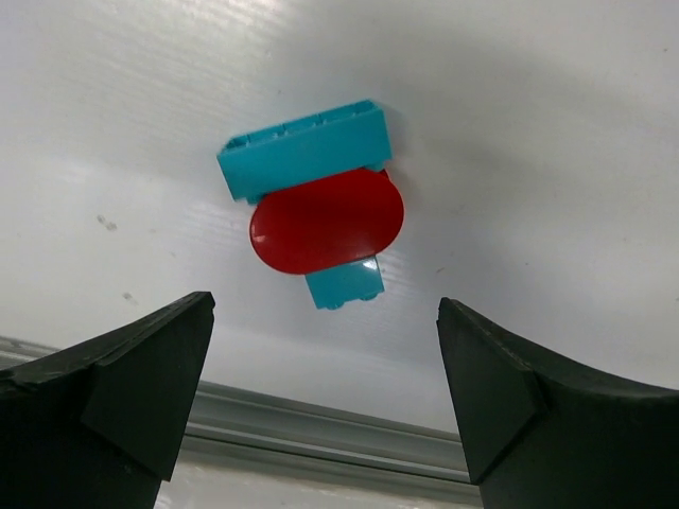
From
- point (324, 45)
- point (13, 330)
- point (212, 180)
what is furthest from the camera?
point (13, 330)

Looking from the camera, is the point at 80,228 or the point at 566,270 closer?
the point at 80,228

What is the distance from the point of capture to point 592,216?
8.27 inches

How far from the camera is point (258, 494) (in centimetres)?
28.4

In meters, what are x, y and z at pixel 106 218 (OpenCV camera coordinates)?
(-0.109, -0.018, 0.193)

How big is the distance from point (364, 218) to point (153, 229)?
10.3cm

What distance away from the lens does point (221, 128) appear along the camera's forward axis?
178mm

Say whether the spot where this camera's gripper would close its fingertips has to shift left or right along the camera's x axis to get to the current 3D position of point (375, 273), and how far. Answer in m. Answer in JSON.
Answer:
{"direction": "right", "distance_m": 0.022}

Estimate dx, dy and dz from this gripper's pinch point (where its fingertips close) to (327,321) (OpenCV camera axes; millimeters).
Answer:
(-1, 18, 79)

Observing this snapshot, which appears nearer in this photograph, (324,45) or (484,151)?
(324,45)

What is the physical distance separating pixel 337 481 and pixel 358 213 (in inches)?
8.59

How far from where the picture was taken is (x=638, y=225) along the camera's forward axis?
214 mm

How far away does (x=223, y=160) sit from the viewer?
0.154 meters

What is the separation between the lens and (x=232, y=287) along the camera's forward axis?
0.215m

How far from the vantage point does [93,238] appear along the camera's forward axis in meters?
0.197

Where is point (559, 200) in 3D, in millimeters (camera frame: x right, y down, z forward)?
(109, -28, 205)

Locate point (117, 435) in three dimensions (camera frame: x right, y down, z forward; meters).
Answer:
(-0.047, 0.038, 0.088)

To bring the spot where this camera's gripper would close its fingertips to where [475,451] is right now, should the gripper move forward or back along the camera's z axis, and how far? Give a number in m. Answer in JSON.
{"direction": "back", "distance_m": 0.043}

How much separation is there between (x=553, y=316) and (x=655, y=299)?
0.060 metres

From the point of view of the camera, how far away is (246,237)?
202 millimetres

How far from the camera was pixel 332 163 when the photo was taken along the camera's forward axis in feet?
0.517

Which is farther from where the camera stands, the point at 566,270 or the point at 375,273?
the point at 566,270

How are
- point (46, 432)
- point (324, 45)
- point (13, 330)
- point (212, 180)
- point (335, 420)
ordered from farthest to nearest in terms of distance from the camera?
point (335, 420) → point (13, 330) → point (212, 180) → point (324, 45) → point (46, 432)

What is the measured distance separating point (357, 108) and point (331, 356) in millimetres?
138

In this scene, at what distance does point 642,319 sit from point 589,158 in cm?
11.3

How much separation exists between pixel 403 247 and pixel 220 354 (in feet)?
0.387

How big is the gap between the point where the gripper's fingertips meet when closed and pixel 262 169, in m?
0.056
